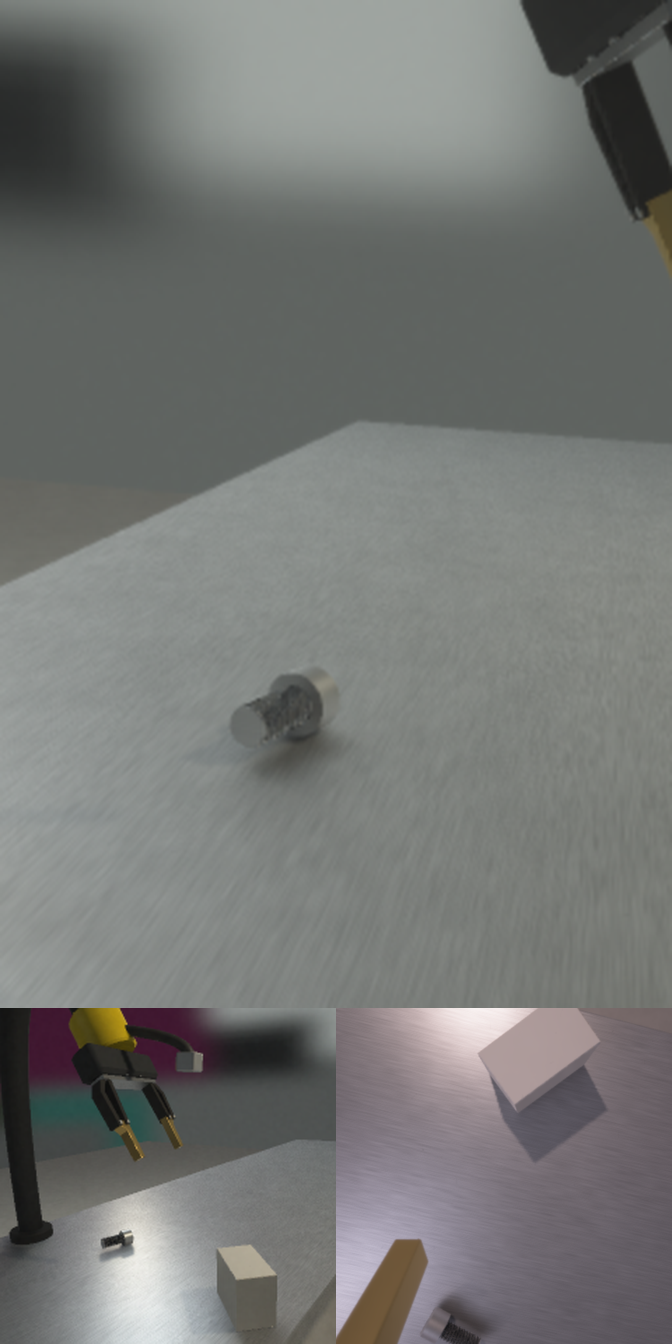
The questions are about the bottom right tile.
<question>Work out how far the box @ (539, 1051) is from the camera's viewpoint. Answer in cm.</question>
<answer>23.1 centimeters</answer>
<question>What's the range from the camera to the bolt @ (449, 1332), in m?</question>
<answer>0.325 meters</answer>
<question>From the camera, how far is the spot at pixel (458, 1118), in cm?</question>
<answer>31.6 centimeters</answer>
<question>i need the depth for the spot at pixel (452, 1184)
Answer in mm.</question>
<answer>325 millimeters</answer>
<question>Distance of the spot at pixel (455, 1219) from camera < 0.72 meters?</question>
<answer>yep</answer>
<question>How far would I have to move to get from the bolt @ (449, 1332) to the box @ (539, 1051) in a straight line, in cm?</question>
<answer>29.7 centimeters</answer>
